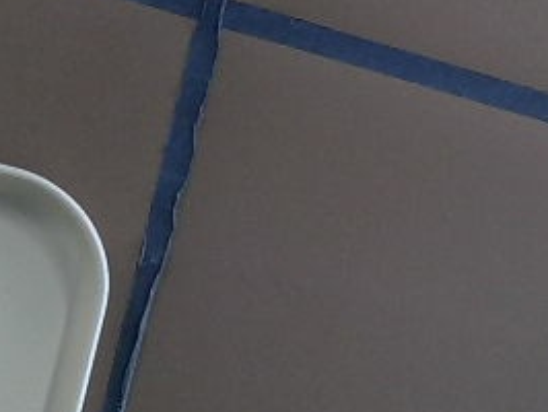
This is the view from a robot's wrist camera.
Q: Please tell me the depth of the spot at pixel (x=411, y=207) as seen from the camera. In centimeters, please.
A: around 32.1 centimeters
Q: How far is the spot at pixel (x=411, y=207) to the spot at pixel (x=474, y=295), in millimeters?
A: around 36 millimeters
